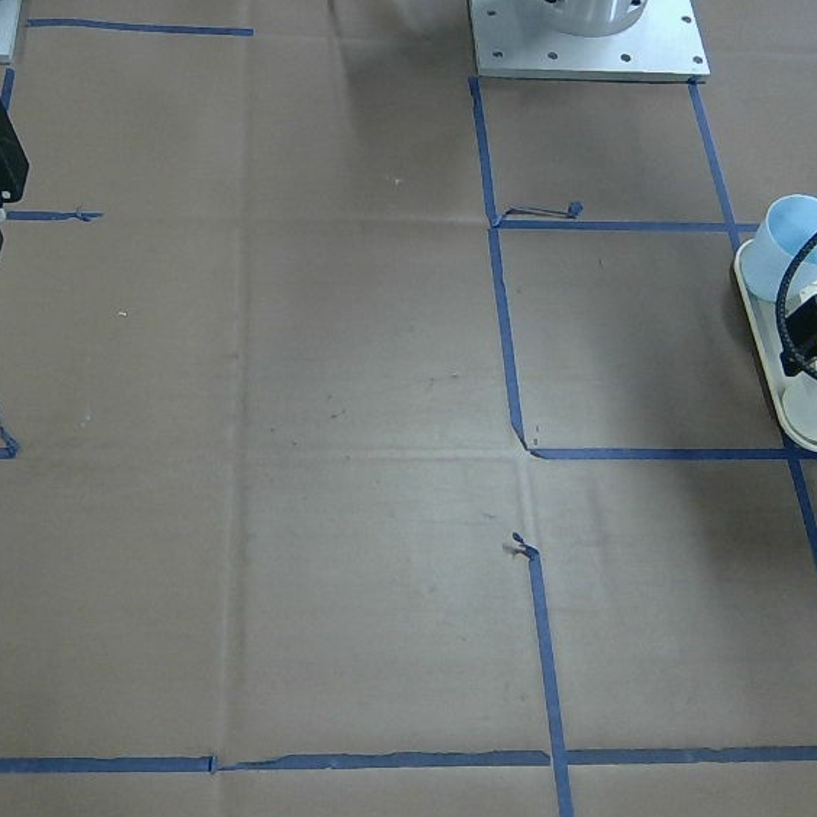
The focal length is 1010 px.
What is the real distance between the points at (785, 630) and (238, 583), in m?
0.437
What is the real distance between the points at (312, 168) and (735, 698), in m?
0.593
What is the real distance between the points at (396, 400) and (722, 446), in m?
0.286
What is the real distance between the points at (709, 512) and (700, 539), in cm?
2.8
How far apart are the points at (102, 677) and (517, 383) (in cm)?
42.4
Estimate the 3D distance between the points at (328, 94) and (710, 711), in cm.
66.6
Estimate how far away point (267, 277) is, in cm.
94.3
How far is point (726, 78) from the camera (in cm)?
109.3
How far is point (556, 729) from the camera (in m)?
0.759
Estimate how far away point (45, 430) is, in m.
0.859
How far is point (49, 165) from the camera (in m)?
0.991
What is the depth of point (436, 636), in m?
0.787
